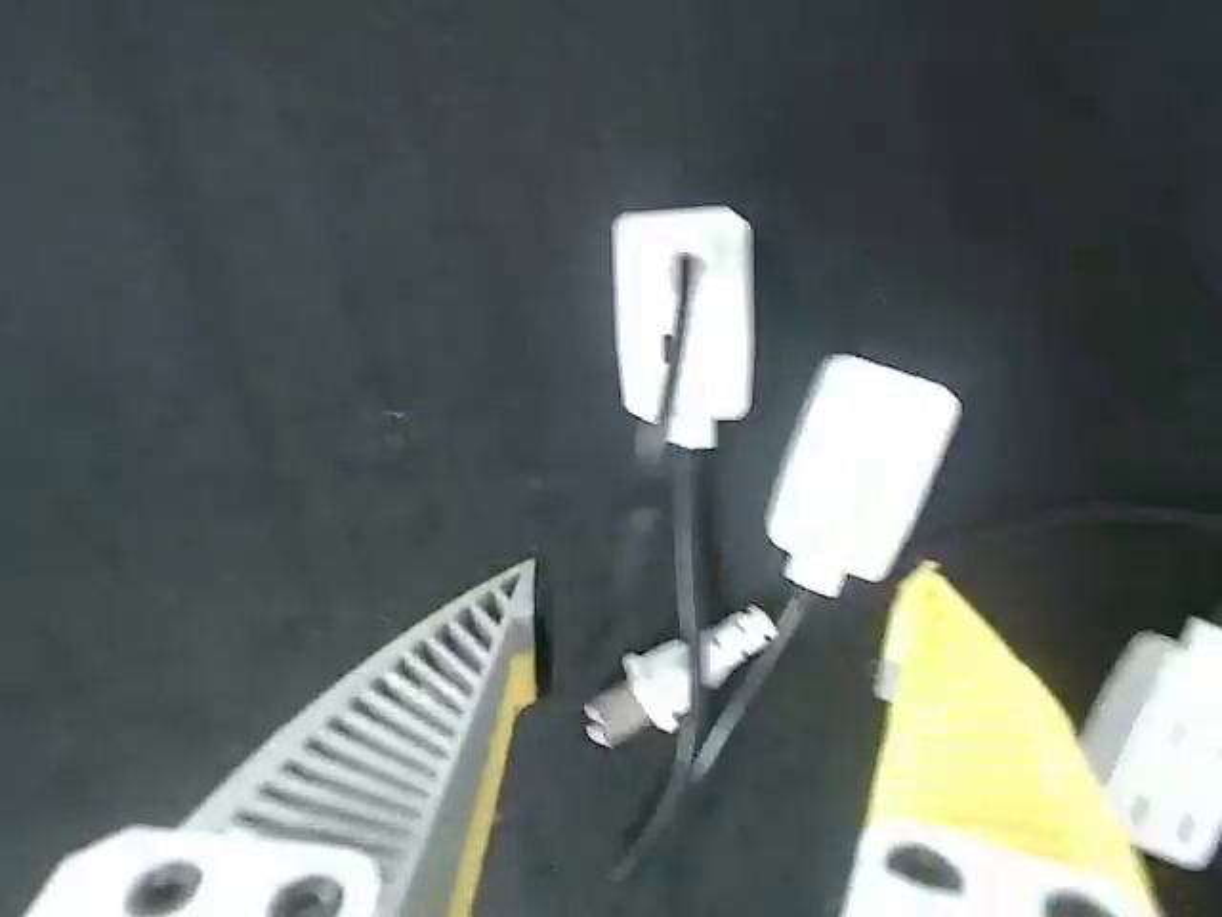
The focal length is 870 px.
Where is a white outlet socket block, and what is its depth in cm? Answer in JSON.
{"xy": [1152, 734], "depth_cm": 20.3}
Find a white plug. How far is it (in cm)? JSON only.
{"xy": [652, 239], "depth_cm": 19.5}
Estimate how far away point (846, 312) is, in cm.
21.4
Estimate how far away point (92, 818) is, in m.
0.256
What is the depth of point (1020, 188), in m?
0.206
